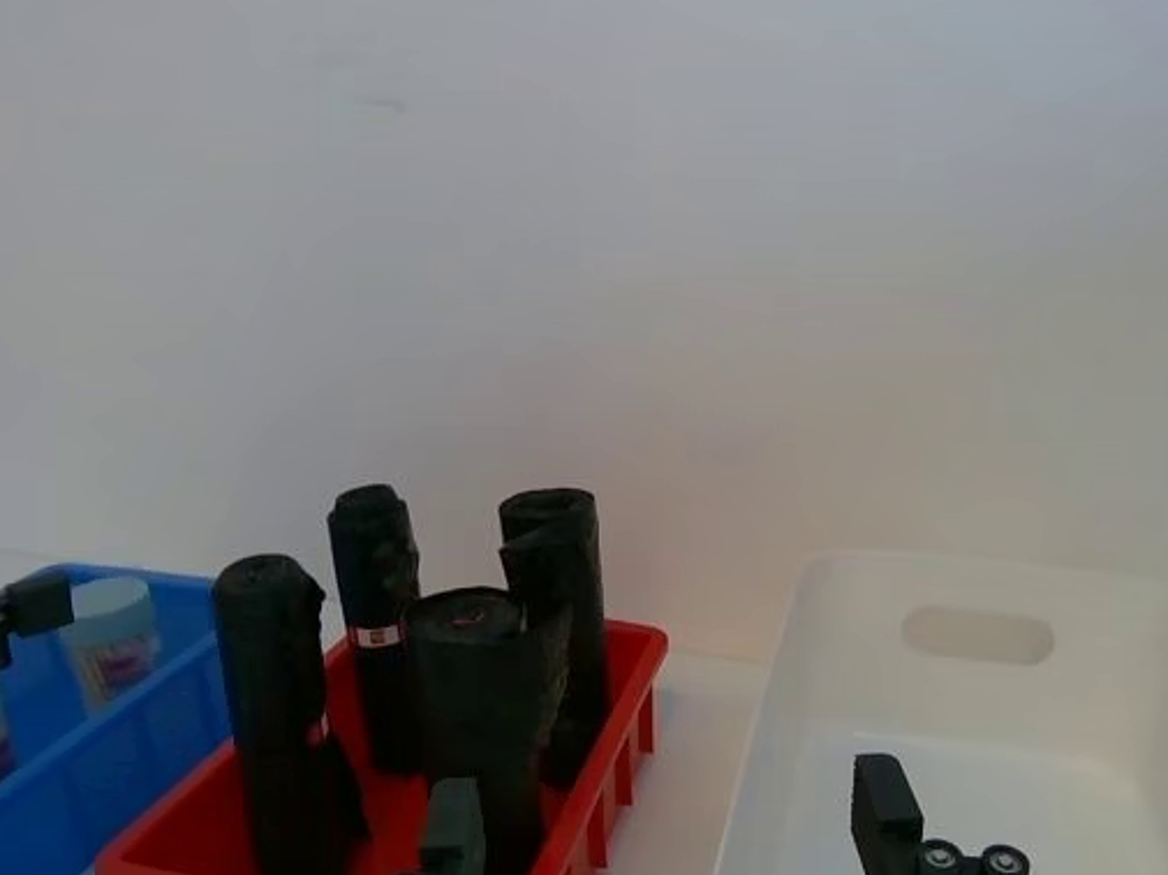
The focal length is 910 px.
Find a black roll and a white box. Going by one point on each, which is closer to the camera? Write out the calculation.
Black roll: pixel (304, 799), depth: about 39.5 cm
White box: pixel (1069, 718), depth: about 49.0 cm
Compare the depths: 39.5 < 49.0
Closer: black roll
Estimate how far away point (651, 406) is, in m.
0.570
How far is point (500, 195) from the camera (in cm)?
54.7
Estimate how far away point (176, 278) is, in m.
0.634
